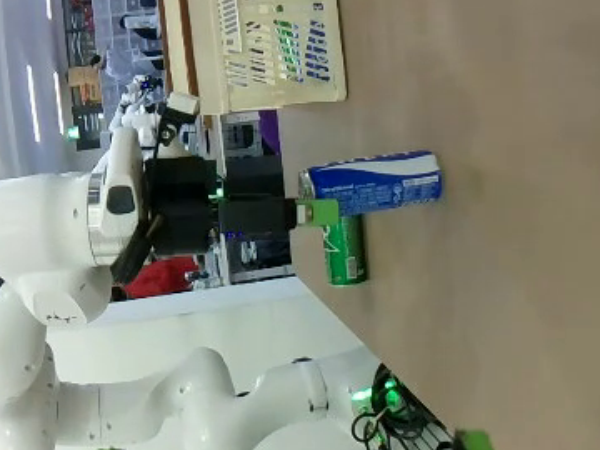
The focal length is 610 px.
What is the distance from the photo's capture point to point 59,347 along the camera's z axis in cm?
167.9

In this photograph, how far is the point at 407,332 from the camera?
65.9 cm

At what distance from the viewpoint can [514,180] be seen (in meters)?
0.429

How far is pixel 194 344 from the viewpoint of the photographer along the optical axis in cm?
177.5

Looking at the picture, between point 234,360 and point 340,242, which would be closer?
point 340,242

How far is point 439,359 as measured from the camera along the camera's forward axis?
58.9cm

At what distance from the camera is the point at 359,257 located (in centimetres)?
76.7

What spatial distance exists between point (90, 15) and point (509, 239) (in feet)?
19.104

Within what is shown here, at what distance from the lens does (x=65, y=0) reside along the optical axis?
542.2 centimetres

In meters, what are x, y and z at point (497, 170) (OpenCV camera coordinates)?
(0.152, -0.043, 0.450)

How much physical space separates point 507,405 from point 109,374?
1.493 meters

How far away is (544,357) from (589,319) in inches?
2.59

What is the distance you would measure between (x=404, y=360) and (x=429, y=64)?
13.28 inches

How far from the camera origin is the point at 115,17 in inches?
210.27

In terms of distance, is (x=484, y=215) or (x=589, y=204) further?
(x=484, y=215)

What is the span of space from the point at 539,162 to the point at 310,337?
59.96 inches

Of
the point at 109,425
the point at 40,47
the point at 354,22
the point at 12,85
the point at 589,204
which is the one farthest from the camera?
the point at 40,47

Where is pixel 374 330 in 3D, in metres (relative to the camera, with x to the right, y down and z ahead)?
(0.096, 0.135, 0.767)

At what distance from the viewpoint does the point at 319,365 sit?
1.017m

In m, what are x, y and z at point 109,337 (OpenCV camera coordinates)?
(-0.563, 0.331, 1.710)

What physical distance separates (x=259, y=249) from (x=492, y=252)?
3.042 metres

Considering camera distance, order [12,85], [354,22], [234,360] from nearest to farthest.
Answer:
1. [354,22]
2. [234,360]
3. [12,85]

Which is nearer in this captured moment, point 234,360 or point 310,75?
point 310,75
